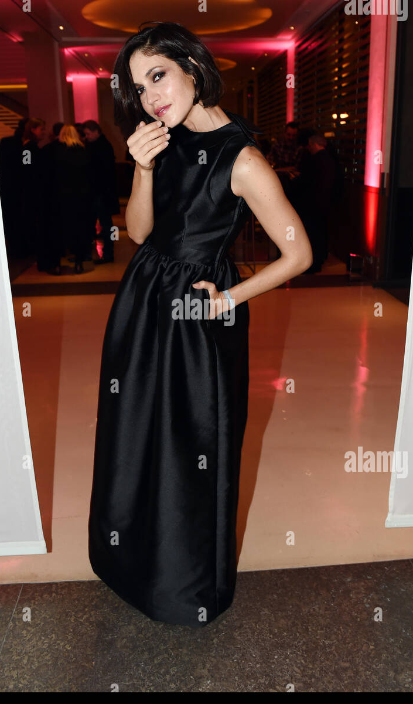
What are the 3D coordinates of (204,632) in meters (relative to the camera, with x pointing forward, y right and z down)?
(1.84, -0.01, 0.78)

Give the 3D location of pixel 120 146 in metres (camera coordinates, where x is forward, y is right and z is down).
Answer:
(19.25, -2.57, -6.13)

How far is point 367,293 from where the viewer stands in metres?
6.12

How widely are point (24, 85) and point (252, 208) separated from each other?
17.8 metres

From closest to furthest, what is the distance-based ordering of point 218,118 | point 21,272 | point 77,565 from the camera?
point 218,118
point 77,565
point 21,272

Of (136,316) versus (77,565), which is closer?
(136,316)

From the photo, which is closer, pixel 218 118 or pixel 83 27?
pixel 218 118

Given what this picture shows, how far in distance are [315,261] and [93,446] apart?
4.66 m

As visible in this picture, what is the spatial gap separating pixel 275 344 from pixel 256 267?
2.93 m

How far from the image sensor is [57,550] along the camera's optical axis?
2.25 metres

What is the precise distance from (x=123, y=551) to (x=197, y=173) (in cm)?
108

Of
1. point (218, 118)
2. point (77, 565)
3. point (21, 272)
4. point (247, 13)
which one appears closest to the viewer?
point (218, 118)

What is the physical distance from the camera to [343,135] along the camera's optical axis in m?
7.68

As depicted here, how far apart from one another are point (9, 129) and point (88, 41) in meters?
7.13

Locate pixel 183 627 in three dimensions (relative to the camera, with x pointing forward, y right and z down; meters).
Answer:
(1.86, -0.07, 0.78)

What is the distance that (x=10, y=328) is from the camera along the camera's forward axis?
6.03 feet

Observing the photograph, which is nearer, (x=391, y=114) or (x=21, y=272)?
(x=391, y=114)

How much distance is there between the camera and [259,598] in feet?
6.52

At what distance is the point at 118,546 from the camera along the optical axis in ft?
6.24

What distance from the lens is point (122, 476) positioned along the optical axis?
1832mm

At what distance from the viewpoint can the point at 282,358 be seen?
14.0 feet

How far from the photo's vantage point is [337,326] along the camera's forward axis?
4994 mm

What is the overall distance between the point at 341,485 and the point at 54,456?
1277 millimetres
